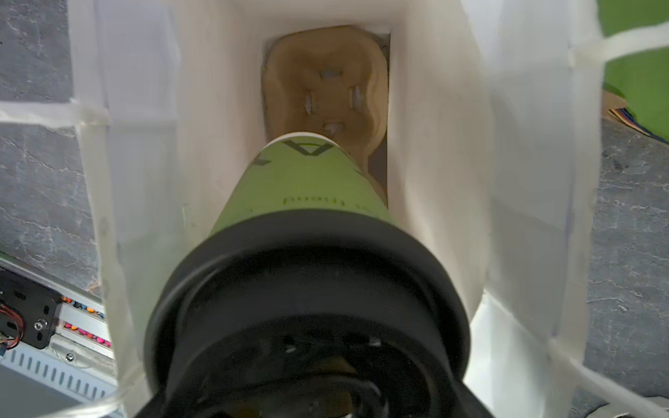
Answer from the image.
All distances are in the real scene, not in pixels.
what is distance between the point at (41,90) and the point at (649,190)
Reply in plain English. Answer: Going straight from the point at (41,90) to the point at (649,190) covers 630 mm.
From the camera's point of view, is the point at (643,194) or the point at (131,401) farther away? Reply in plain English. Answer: Ranking the point at (131,401) and the point at (643,194) by depth, the farther comes out as the point at (643,194).
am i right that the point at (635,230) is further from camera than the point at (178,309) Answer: yes
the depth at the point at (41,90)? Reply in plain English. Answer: Looking through the camera, the point at (41,90) is about 348 mm away.
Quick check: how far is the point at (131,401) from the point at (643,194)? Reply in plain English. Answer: Measured in 3D, the distance from the point at (131,401) to the point at (643,194) is 447 mm.
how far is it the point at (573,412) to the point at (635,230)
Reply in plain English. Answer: The distance from the point at (573,412) to the point at (635,230) is 197 mm.
